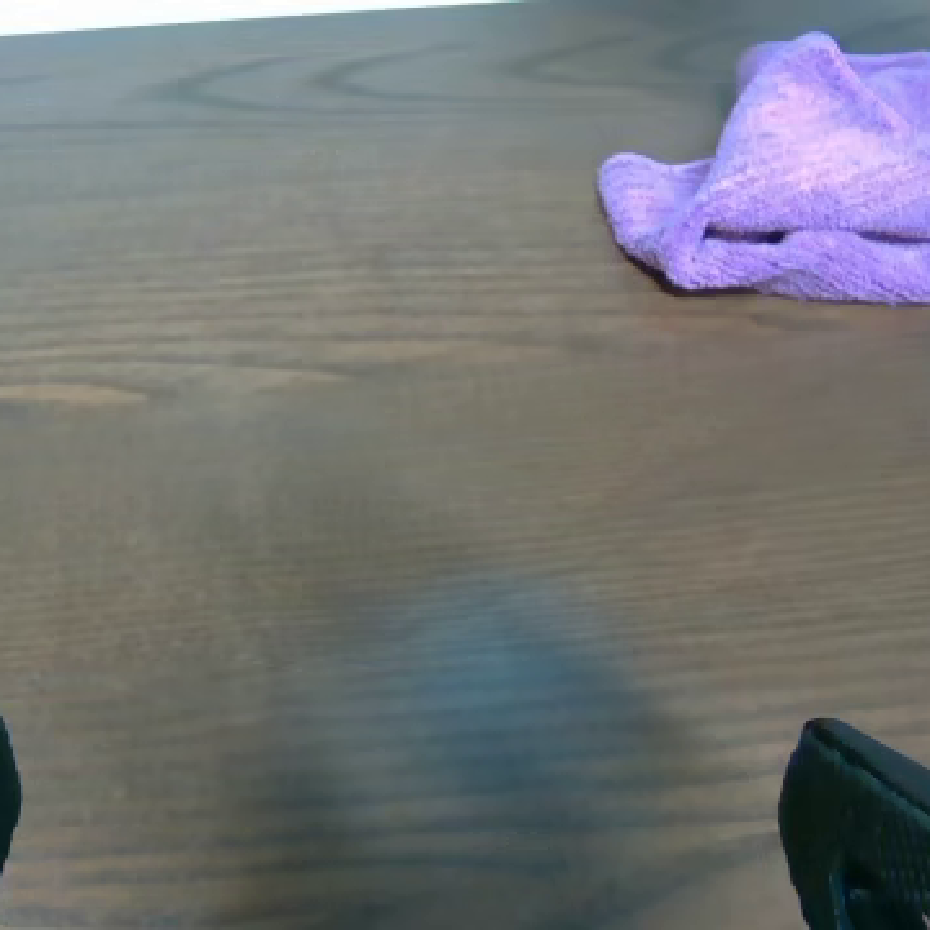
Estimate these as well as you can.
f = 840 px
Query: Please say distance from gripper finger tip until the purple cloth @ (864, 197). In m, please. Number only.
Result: 0.335
